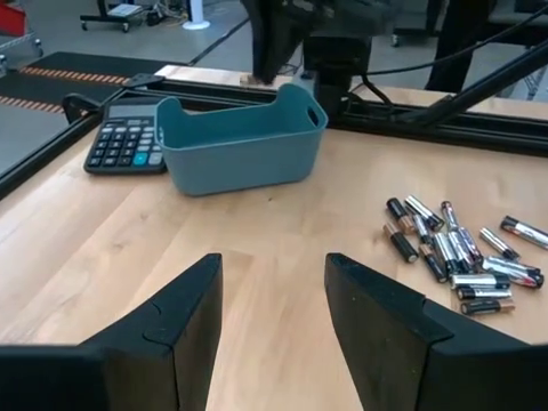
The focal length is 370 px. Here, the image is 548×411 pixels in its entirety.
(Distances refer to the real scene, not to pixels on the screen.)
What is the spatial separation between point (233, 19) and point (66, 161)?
14.485ft

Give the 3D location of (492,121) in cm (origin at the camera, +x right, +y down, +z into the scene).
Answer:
(32.1, -12.4, 57.2)

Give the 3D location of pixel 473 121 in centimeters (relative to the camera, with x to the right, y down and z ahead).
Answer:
(29.4, -12.4, 57.3)

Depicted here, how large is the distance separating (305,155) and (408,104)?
0.942ft

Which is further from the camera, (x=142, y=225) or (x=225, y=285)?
(x=142, y=225)

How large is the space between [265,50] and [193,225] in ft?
0.67

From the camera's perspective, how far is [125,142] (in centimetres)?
52.1

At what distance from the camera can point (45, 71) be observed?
10.549 ft

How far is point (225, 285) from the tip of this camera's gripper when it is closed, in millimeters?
261

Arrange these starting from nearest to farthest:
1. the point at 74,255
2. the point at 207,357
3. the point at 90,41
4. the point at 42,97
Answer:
the point at 207,357
the point at 74,255
the point at 42,97
the point at 90,41

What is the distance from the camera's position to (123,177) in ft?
1.62

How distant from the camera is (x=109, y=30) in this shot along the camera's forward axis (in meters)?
4.17

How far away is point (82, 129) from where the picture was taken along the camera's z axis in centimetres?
57.3

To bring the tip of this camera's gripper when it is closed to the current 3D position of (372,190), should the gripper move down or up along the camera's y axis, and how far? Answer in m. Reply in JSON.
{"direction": "up", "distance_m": 0.039}

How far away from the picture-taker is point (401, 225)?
1.380 feet

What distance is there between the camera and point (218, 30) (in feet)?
13.42

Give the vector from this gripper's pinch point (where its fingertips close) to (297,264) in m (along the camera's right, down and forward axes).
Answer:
(0.022, 0.040, 0.272)

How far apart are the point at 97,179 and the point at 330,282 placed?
47.0 cm

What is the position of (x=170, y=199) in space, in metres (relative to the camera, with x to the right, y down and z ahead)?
(-0.131, -0.008, 0.459)

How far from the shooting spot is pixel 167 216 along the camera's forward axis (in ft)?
1.43

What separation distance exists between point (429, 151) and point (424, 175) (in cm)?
6.3

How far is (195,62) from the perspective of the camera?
3.30m

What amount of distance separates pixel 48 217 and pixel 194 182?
187 mm

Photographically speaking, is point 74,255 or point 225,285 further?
point 74,255

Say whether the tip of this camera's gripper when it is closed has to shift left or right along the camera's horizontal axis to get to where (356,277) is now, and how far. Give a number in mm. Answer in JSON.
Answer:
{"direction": "right", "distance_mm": 19}

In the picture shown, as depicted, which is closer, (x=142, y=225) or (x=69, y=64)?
(x=142, y=225)

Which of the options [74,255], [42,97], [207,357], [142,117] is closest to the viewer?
[207,357]
